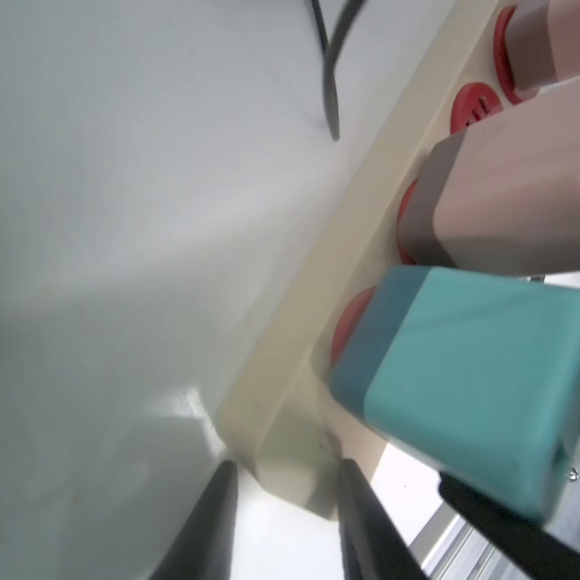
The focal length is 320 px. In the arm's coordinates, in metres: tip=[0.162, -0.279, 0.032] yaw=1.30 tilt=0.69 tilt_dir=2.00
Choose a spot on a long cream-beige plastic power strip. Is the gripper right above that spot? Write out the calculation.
Long cream-beige plastic power strip: pixel (287, 431)
Where the gripper would land: (285, 471)
Gap right in the image ≈ -0.002 m
Gap up in the image ≈ 0.013 m
Image right, in the arm's axes = (cos(yaw), sin(yaw)) = (cos(1.30), sin(1.30)) = (0.267, 0.964)
Image up, in the arm's axes = (-sin(yaw), cos(yaw)) = (-0.964, 0.267)
Move = gap right × image right + gap up × image up = -0.002 × (0.267, 0.964) + 0.013 × (-0.964, 0.267) = (-0.013, 0.002) m
Goal = tip + move = (0.162, -0.279) + (-0.013, 0.002) = (0.149, -0.277) m
Length of the move = √((-0.013)² + 0.002²) = 0.013 m
Lined up (within 0.02 m)? 0.013 < 0.02, so yes
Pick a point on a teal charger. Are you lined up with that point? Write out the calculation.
Teal charger: pixel (458, 371)
Where the gripper would land: (285, 471)
Gap right in the image ≈ 0.017 m
Gap up in the image ≈ 0.035 m
Image right, in the arm's axes = (cos(yaw), sin(yaw)) = (cos(1.30), sin(1.30)) = (0.267, 0.964)
Image up, in the arm's axes = (-sin(yaw), cos(yaw)) = (-0.964, 0.267)
Move = gap right × image right + gap up × image up = 0.017 × (0.267, 0.964) + 0.035 × (-0.964, 0.267) = (-0.029, 0.026) m
Goal = tip + move = (0.162, -0.279) + (-0.029, 0.026) = (0.133, -0.253) m
Length of the move = √((-0.029)² + 0.026²) = 0.039 m
Lined up (within 0.02 m)? 0.039 ≥ 0.02, so no
